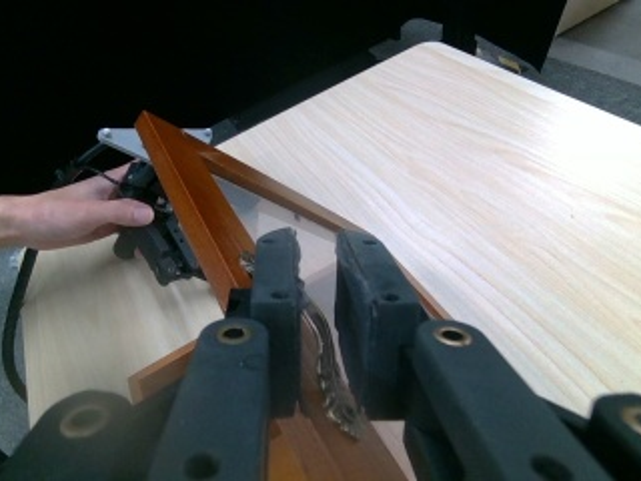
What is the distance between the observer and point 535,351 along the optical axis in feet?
1.036

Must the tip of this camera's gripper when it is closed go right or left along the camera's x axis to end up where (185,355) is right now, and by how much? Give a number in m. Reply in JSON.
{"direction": "left", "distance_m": 0.096}

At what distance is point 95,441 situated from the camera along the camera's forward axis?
0.051m

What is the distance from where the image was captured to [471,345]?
70 millimetres

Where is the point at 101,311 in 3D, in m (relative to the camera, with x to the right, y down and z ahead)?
(-0.209, 0.068, 0.396)

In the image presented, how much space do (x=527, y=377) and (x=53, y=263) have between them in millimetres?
459

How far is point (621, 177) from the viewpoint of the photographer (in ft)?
1.328

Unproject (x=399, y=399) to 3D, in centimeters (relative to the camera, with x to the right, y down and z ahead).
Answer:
(1.5, 3.0, 8.3)

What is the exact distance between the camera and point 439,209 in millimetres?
414

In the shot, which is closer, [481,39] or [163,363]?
[163,363]

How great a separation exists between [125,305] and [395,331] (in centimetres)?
37.7

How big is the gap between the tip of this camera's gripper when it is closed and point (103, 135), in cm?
25.0

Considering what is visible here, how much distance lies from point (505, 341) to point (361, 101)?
344mm

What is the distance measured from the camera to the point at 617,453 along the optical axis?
5.6 cm

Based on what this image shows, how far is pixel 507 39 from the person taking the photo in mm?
1145

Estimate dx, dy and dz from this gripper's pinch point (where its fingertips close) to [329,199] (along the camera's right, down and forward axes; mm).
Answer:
(10, -48, 332)

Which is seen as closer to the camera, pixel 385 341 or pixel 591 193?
pixel 385 341

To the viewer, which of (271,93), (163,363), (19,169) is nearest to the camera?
(163,363)

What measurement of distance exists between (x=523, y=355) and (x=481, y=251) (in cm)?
9.4

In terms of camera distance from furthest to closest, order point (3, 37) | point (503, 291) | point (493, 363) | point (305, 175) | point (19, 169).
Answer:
point (19, 169) > point (3, 37) > point (305, 175) > point (503, 291) > point (493, 363)

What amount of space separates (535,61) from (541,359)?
109.0 centimetres

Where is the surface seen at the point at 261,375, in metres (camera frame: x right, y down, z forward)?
(-0.008, 0.019, 0.061)

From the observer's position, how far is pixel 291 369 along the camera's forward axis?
81mm

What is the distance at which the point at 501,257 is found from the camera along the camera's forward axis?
36.9 centimetres

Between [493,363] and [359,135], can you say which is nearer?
[493,363]

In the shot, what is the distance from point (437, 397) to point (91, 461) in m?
0.046

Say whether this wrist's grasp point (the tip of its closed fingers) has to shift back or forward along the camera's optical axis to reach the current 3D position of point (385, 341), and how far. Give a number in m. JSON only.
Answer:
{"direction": "back", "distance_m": 0.033}
